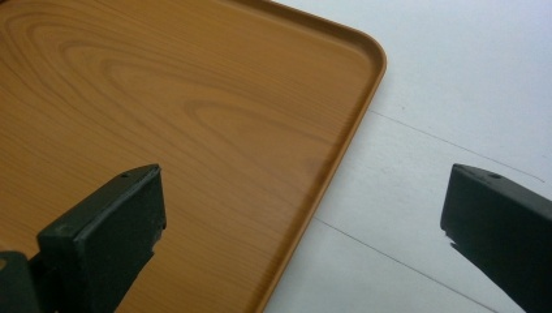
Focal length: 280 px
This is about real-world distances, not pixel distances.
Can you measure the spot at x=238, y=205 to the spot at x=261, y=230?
Roughly 0.021 meters
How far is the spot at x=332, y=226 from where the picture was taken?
Roughly 0.178 meters
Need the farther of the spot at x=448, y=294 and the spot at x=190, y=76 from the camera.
The spot at x=190, y=76
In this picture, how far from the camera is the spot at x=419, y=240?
Roughly 0.174 meters
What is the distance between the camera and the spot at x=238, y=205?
Roughly 0.182 meters
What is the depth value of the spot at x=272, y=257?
Roughly 0.168 meters
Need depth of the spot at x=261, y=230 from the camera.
Roughly 0.175 meters
